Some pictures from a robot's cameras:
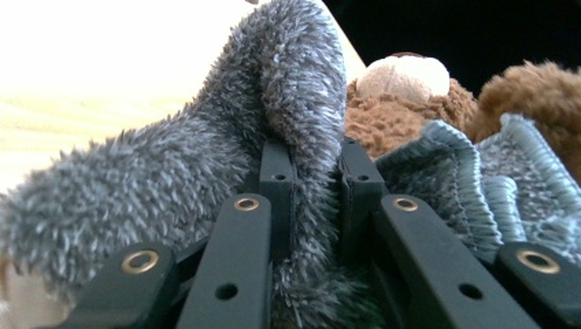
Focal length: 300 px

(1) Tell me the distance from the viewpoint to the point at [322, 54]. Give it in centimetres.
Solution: Roughly 10.2cm
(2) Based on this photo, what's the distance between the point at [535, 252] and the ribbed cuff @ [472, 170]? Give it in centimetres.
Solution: Roughly 3.5cm
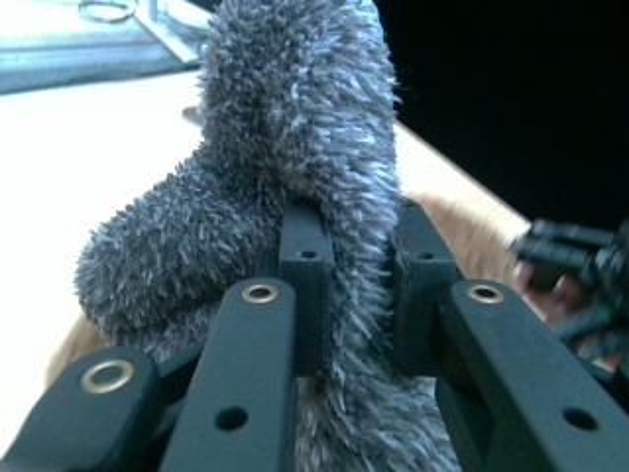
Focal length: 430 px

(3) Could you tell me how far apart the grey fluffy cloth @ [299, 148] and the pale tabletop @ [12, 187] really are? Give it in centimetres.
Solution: Roughly 34.0cm
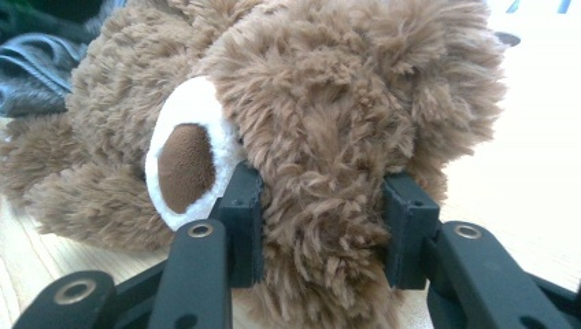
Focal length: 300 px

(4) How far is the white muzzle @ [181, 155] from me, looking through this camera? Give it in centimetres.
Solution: Roughly 10.0cm
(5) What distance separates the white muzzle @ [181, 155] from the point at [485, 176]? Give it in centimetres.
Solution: Roughly 17.3cm
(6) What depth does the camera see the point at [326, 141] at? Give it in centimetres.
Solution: Roughly 8.2cm
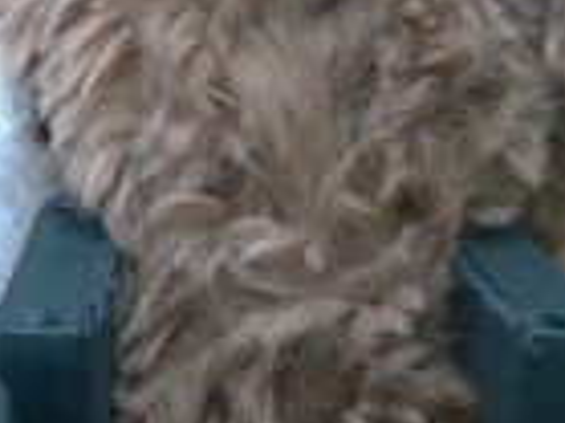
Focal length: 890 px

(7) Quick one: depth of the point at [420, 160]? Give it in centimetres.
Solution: Roughly 8.5cm
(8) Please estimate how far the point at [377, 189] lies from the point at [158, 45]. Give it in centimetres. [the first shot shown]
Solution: Roughly 21.2cm
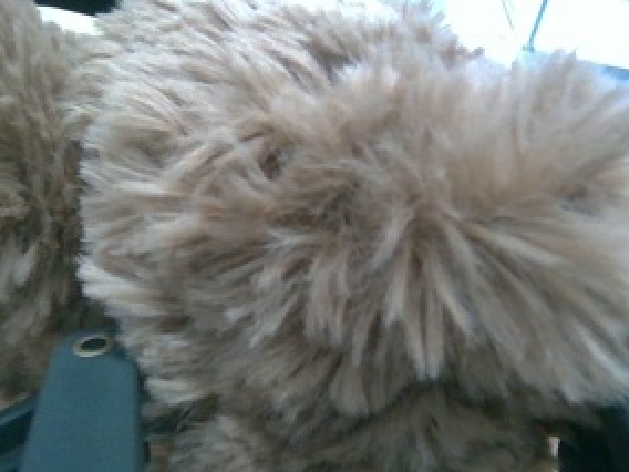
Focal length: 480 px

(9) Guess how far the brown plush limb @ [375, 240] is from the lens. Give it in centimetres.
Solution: Roughly 6.6cm
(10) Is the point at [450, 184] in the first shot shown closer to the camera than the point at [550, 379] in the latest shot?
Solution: Nope
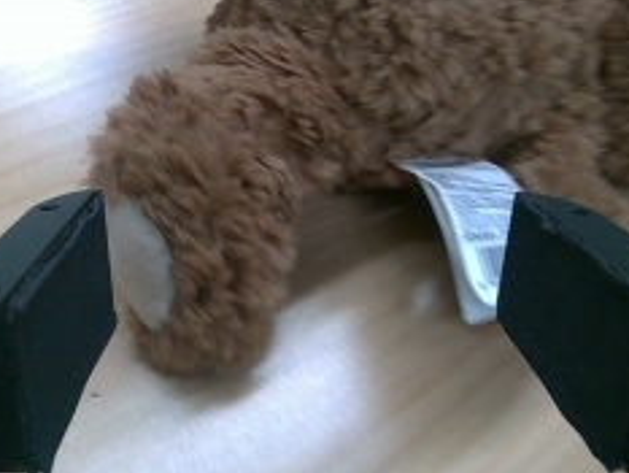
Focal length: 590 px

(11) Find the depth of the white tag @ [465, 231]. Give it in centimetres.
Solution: Roughly 17.6cm
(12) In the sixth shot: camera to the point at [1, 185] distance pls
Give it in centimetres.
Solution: Roughly 23.1cm
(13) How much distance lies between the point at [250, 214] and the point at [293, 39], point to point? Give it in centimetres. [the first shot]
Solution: Roughly 6.4cm
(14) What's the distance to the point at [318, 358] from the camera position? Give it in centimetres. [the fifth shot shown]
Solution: Roughly 6.7cm
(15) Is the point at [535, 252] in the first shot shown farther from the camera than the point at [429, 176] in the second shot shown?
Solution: Nope
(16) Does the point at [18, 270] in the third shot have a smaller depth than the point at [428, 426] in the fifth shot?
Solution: Nope
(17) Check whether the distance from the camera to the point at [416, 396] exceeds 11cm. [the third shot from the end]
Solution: Nope
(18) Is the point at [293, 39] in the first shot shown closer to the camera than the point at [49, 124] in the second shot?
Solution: Yep
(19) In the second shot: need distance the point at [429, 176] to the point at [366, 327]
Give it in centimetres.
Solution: Roughly 47.6cm
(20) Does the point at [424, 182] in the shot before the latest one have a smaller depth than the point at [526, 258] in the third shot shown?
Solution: Yep
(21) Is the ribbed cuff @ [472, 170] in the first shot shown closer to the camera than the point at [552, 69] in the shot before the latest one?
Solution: Nope
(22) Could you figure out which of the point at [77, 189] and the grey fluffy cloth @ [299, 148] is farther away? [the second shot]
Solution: The point at [77, 189]
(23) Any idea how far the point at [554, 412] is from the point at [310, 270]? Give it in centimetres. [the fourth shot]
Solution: Roughly 2.4cm
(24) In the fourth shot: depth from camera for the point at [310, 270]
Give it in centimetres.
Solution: Roughly 8.3cm
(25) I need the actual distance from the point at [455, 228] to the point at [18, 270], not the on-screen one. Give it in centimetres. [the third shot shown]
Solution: Roughly 25.4cm
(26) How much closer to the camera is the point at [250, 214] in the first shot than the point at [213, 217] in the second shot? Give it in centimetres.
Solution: 4.4cm
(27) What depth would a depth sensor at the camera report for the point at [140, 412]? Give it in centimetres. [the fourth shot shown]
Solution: Roughly 8.4cm
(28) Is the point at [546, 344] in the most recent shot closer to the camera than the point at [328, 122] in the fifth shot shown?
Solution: Nope
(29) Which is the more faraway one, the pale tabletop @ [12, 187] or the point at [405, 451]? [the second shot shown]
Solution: The pale tabletop @ [12, 187]
